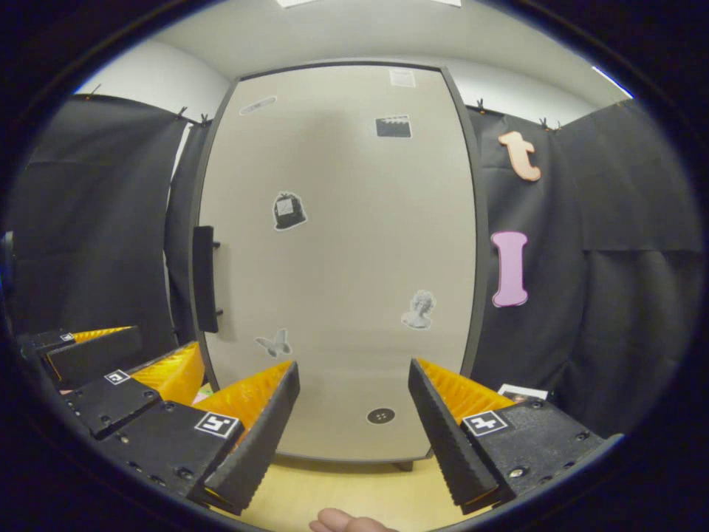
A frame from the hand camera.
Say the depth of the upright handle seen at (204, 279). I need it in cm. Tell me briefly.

Along the camera's viewing axis, the upright handle seen at (204, 279) is 24.6cm out.

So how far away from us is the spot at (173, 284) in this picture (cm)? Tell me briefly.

Measured from the camera, the spot at (173, 284) is 79.6cm away.

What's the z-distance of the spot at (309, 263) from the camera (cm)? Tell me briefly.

The camera is separated from the spot at (309, 263) by 27.3cm.

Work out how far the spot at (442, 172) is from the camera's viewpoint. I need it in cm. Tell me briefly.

Looking through the camera, the spot at (442, 172) is about 25.5cm away.

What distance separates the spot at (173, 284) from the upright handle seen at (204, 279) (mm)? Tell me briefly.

The Euclidean distance from the spot at (173, 284) to the upright handle seen at (204, 279) measures 810mm.

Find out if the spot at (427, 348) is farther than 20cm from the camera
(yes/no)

yes

